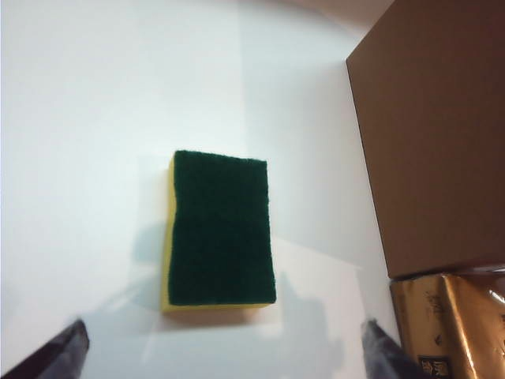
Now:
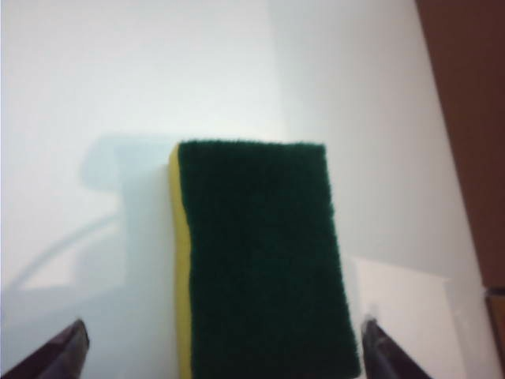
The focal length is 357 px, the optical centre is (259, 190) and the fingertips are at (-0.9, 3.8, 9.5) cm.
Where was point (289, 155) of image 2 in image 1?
[243, 164]
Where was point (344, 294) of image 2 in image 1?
[270, 251]
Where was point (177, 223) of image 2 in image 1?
[171, 202]
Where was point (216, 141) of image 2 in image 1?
[198, 152]
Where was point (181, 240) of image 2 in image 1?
[171, 209]
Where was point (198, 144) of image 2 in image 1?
[186, 152]
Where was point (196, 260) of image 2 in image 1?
[178, 217]
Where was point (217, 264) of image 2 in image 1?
[190, 222]
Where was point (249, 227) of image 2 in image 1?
[212, 204]
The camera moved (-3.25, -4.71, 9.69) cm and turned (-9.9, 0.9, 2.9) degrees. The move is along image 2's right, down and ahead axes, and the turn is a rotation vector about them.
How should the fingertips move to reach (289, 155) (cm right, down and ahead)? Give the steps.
Same point in image 1: (243, 164)
Lens distortion: small
With the camera's turn undone = (243, 164) rotated by (9.9, -0.9, -2.9) degrees = (234, 102)
Disparity in x = 234 - 289 = -55 px
Pixels from centre = 234 - 259 = -25 px
Depth = (focal length × move right - pixels from centre × move ahead) / disparity = (357 × (-3.25) - (-25) × 9.69) / (-55) = (-1160.25 - (-242.25)) / (-55) = -918 / (-55) = 16.7 cm
Right of the camera = (x - centre x) × depth / focal length = (289 - 259) × 16.7 / 357 = 1.4 cm
Down from the camera = (y - centre y) × depth / focal length = (155 - 190) × 16.7 / 357 = -1.6 cm
From the fingertips = (right, down, depth) - fingertips = (1.4, -1.6, 16.7) - (-0.9, 3.8, 9.5) = (2.3, -5.4, 7.2) cm
Would closing now pinch that exact spot? no
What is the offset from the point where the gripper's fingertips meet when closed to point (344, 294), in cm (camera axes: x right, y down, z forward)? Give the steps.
Same point in image 1: (270, 251)
Lens distortion: small
With the camera's turn undone = (270, 251) rotated by (9.9, -0.9, -2.9) degrees = (266, 188)
Disparity in y = 188 - 294 = -106 px
Pixels from centre = 188 - 190 = -2 px
Depth = (focal length × move down - pixels from centre × move ahead) / disparity = (357 × (-4.71) - (-2) × 9.69) / (-106) = (-1681.47 - (-19.38)) / (-106) = -1662.09 / (-106) = 15.7 cm
Right of the camera = (x - centre x) × depth / focal length = (344 - 259) × 15.7 / 357 = 3.7 cm
Down from the camera = (y - centre y) × depth / focal length = (294 - 190) × 15.7 / 357 = 4.6 cm
From the fingertips = (right, down, depth) - fingertips = (3.7, 4.6, 15.7) - (-0.9, 3.8, 9.5) = (4.6, 0.8, 6.2) cm
Would closing now pinch that exact spot? no
